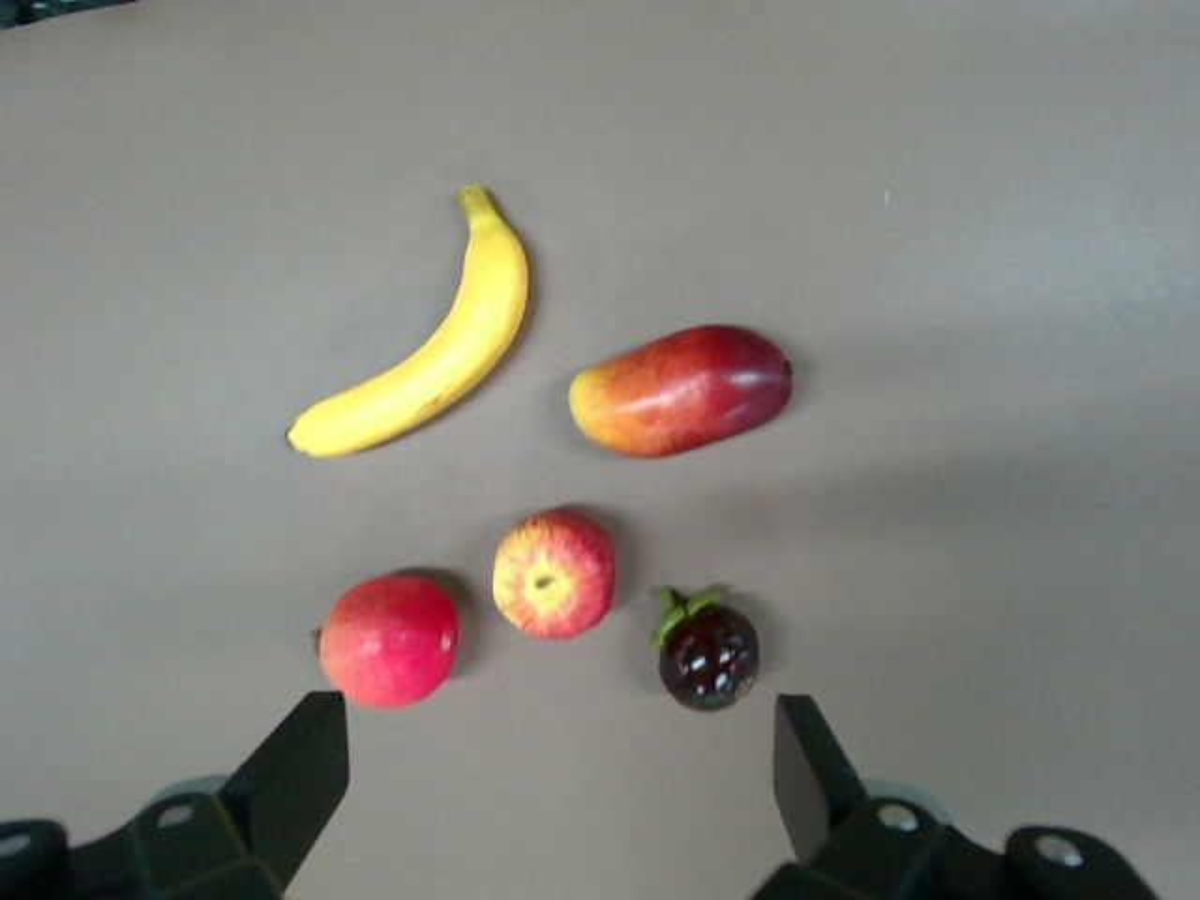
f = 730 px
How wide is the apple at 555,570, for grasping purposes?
Close to 0.065 m.
